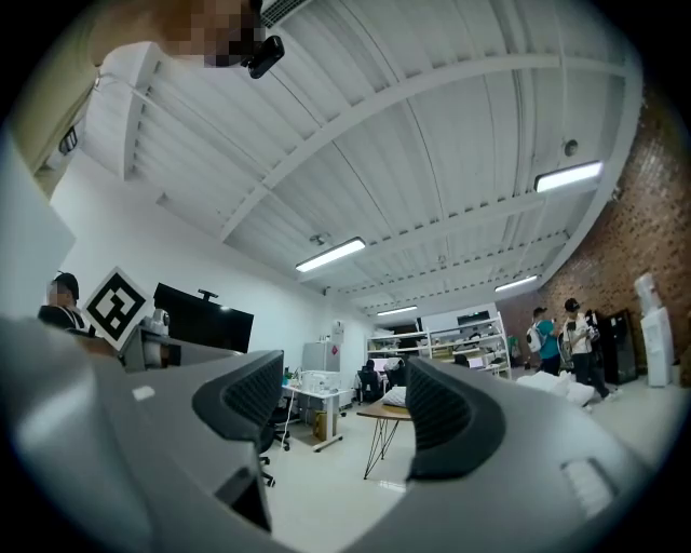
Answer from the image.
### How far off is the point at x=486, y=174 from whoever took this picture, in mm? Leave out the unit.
1567

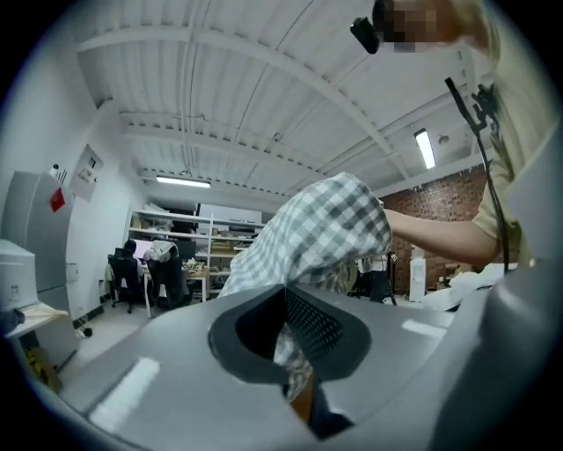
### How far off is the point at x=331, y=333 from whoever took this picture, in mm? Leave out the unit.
69

